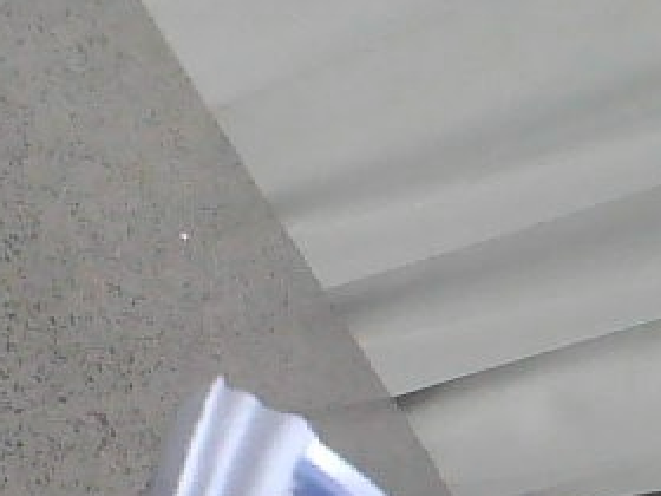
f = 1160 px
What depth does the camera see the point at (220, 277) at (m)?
0.601 meters
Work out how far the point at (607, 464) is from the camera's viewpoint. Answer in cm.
92.8 centimeters
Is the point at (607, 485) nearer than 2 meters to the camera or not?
yes
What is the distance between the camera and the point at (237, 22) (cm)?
60.9 centimeters
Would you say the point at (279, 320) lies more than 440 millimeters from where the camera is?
yes
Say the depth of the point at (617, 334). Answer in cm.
83.5 centimeters
